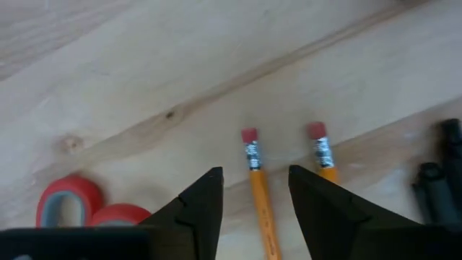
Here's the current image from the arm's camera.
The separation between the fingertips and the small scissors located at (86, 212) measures 4 inches.
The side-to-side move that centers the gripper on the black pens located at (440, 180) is 3 inches right.
